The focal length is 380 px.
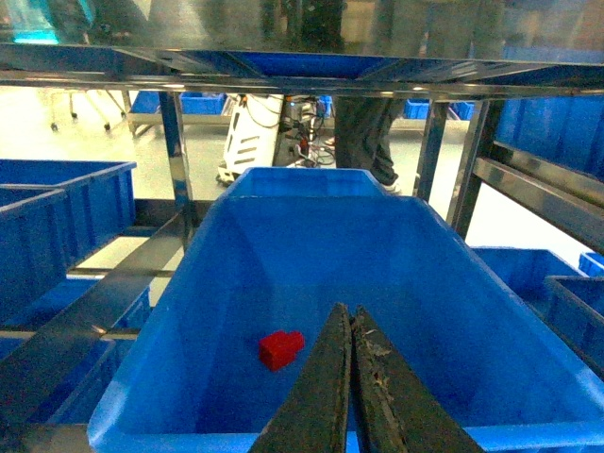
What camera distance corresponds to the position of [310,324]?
574mm

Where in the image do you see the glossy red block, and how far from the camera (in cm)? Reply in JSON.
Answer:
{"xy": [281, 347], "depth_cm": 48.0}

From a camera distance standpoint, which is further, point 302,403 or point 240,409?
point 240,409

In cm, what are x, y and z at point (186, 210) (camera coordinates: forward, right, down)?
(103.7, -33.1, -6.8)

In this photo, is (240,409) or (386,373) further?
(240,409)

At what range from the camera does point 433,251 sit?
524 millimetres

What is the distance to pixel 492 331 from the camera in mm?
371

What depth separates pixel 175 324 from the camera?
1.097ft

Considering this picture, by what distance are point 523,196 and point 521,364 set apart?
1.905ft

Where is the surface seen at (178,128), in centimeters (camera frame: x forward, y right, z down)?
(95.3, -32.4, -27.0)

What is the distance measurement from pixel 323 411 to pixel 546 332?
12.19 inches

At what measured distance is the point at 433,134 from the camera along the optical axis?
3.192ft

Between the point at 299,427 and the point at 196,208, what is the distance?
1055mm

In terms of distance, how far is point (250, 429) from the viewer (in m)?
0.407

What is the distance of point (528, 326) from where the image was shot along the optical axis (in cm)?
31.4

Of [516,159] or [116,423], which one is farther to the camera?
[516,159]

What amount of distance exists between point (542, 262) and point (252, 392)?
121.4 centimetres

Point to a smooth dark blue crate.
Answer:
[311, 283]

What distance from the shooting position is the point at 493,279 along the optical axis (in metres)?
0.380
